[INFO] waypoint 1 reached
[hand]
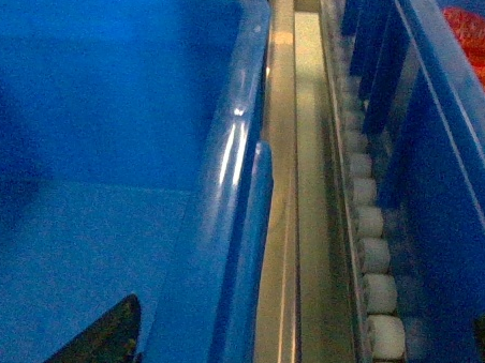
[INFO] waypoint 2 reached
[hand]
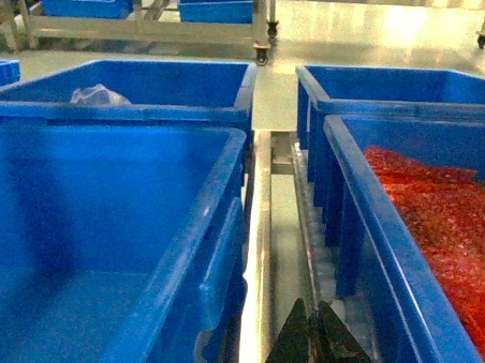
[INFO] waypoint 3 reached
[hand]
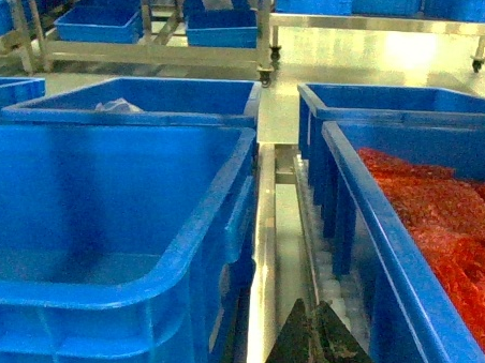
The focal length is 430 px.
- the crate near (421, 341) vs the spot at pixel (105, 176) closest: crate near (421, 341)
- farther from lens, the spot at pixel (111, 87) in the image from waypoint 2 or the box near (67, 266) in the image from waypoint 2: spot at pixel (111, 87) in the image from waypoint 2
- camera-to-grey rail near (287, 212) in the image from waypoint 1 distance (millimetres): 330
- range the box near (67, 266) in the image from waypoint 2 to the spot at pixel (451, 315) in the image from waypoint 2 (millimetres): 407
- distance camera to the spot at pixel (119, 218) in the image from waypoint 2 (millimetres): 435
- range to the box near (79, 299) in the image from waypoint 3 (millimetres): 165
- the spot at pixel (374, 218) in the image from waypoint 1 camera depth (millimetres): 373
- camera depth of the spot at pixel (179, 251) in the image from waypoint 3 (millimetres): 205
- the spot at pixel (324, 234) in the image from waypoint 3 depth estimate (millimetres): 596
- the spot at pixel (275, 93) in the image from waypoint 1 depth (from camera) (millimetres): 452
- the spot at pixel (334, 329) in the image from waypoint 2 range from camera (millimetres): 93
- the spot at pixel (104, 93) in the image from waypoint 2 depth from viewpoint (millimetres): 747
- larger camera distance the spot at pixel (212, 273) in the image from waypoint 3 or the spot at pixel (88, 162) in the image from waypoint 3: spot at pixel (88, 162) in the image from waypoint 3
